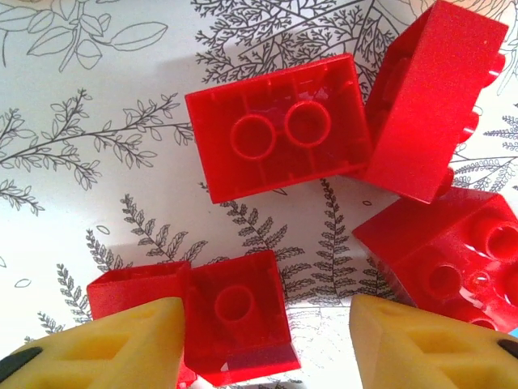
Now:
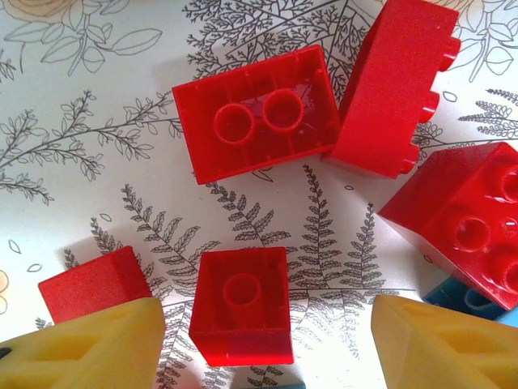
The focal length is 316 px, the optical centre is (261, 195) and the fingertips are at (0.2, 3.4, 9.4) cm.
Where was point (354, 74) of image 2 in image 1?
[383, 85]
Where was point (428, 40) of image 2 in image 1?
[473, 56]
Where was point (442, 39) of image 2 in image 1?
[488, 55]
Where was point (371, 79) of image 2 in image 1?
[408, 95]
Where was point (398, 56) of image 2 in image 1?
[440, 72]
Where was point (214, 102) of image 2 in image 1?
[230, 112]
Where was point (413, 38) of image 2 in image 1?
[456, 53]
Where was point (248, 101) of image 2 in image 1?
[268, 112]
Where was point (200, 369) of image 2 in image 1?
[205, 386]
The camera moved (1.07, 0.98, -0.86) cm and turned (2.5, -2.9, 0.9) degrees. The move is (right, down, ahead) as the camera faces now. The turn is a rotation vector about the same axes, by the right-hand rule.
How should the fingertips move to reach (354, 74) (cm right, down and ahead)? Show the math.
Same point in image 1: (383, 85)
Lens distortion: small
Without the rotation = (383, 85) rotated by (-2.5, 2.9, -0.9) degrees = (398, 96)
Parallax in x = 398 - 354 = 44 px
Pixels from centre = 398 - 261 = 137 px
Depth = (focal length * move right - pixels from centre * move ahead) / parallax = (316 * 1.07 - 137 * (-0.86)) / 44 = (338.12 - (-117.82)) / 44 = 455.94 / 44 = 10.4 cm
Right of the camera = (x - centre x) * depth / focal length = (354 - 261) * 10.4 / 316 = 3.1 cm
Down from the camera = (y - centre y) * depth / focal length = (74 - 195) * 10.4 / 316 = -4.0 cm
From the fingertips = (right, down, depth) - fingertips = (3.1, -4.0, 10.4) - (0.2, 3.4, 9.4) = (2.9, -7.4, 1.0) cm
Would closing now pinch that exact spot? no
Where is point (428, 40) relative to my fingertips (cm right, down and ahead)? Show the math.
Same point in image 1: (473, 56)
Lens distortion: small
Without the rotation = (473, 56) rotated by (-2.5, 2.9, -0.9) degrees = (491, 64)
Parallax in x = 491 - 428 = 63 px
Pixels from centre = 491 - 261 = 230 px
Depth = (focal length * move right - pixels from centre * move ahead) / parallax = (316 * 1.07 - 230 * (-0.86)) / 63 = (338.12 - (-197.8)) / 63 = 535.92 / 63 = 8.5 cm
Right of the camera = (x - centre x) * depth / focal length = (428 - 261) * 8.5 / 316 = 4.5 cm
Down from the camera = (y - centre y) * depth / focal length = (40 - 195) * 8.5 / 316 = -4.2 cm
From the fingertips = (right, down, depth) - fingertips = (4.5, -4.2, 8.5) - (0.2, 3.4, 9.4) = (4.3, -7.6, -0.9) cm
Would closing now pinch that exact spot? no
